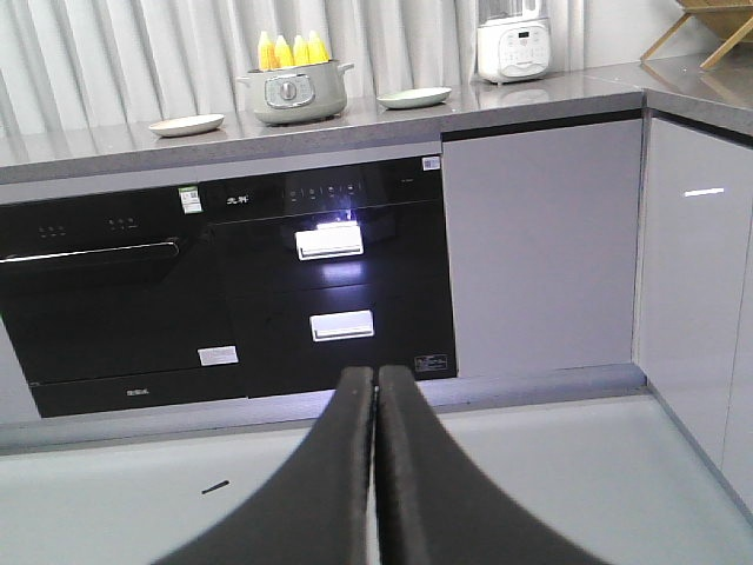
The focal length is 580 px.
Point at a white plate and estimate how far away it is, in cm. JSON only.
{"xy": [177, 124], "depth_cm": 160.6}
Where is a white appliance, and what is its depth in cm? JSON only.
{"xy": [513, 35], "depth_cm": 166.8}
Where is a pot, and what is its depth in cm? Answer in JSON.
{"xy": [304, 93], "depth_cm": 141.5}
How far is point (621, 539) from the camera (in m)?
1.18
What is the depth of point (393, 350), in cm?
159.4
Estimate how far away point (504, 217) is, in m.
1.43
